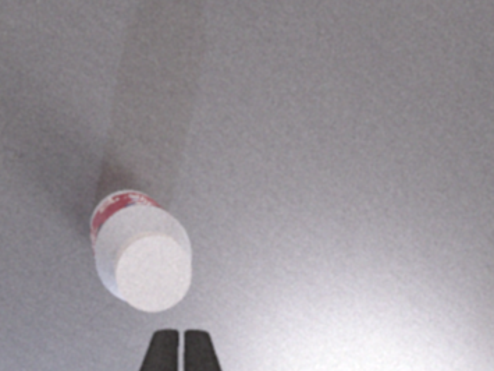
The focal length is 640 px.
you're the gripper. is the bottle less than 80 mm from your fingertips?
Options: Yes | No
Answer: No
